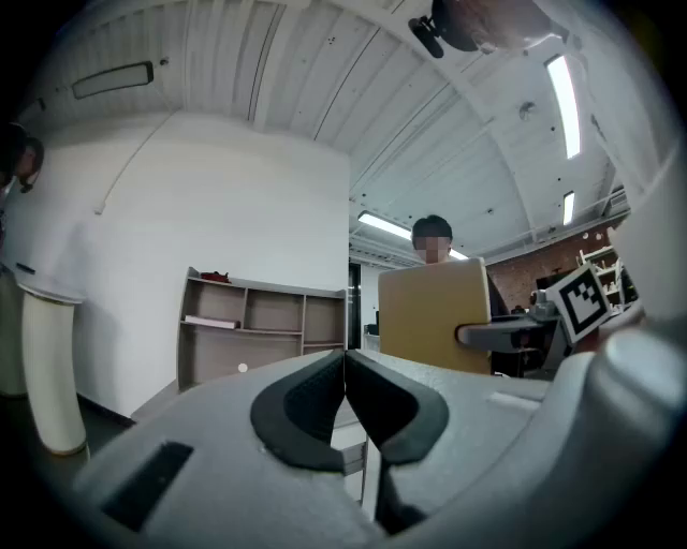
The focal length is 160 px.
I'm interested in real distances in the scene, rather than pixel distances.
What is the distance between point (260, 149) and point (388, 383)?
167.5cm

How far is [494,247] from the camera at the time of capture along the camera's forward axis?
3.46m

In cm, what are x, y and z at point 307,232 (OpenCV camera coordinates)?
(-26.6, -29.1, 112.6)

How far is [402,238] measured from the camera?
350.8 centimetres

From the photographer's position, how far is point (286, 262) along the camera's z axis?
3.273 ft

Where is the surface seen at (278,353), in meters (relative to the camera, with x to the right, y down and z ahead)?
(-0.380, 0.466, 0.837)

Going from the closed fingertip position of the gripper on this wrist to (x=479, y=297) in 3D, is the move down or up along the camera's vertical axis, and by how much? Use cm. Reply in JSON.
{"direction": "up", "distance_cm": 2.1}

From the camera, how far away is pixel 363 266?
15.200ft

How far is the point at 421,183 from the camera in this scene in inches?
79.23

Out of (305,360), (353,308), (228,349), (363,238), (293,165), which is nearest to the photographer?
(305,360)

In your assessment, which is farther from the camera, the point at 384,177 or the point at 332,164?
the point at 384,177

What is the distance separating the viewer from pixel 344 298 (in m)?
0.99

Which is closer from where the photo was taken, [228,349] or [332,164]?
[228,349]

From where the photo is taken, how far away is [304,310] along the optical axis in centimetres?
84.9

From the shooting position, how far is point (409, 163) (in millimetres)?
1714

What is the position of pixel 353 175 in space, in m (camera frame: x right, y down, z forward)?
(0.119, -1.284, 1.941)

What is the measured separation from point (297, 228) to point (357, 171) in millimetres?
1364

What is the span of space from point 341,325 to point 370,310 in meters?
3.52

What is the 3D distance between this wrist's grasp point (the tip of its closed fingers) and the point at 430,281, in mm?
159

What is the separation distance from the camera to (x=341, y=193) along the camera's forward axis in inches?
54.97

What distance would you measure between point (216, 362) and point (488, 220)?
14.319 feet

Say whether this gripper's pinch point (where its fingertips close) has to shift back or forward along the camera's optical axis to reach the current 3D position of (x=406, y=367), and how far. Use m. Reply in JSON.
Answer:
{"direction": "back", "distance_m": 0.029}

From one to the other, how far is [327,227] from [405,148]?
1.39 m

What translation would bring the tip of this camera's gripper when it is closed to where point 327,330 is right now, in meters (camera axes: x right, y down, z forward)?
(-0.117, 0.326, 0.903)

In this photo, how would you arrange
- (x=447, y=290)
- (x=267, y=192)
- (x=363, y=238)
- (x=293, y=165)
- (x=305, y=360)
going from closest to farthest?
(x=305, y=360) → (x=447, y=290) → (x=267, y=192) → (x=293, y=165) → (x=363, y=238)

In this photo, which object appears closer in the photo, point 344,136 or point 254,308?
point 254,308

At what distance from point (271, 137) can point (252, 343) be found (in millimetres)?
1705
